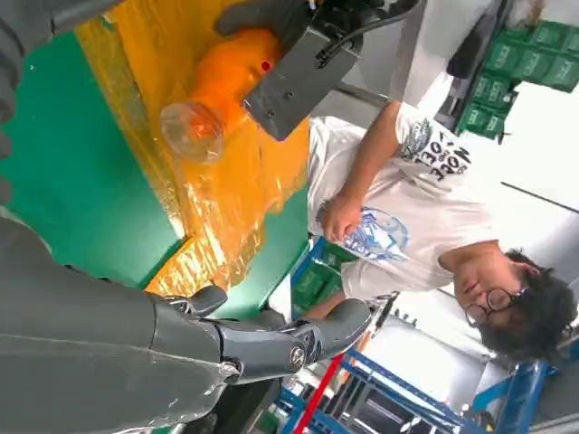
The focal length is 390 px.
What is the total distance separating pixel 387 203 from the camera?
0.95 m

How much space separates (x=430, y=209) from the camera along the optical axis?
0.91m

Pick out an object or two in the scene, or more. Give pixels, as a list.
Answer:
- clear cap (191,132)

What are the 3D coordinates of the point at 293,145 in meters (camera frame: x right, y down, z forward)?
(0.007, -0.127, 0.693)

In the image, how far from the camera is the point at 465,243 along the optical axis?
35.80 inches

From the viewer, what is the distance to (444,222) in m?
0.91

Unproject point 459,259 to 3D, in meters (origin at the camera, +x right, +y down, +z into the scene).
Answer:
(0.391, 0.099, 0.913)

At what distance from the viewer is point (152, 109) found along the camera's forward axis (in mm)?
386

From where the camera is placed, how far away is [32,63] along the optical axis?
270 mm

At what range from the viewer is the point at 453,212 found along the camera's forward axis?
898 mm

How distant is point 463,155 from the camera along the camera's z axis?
850 millimetres
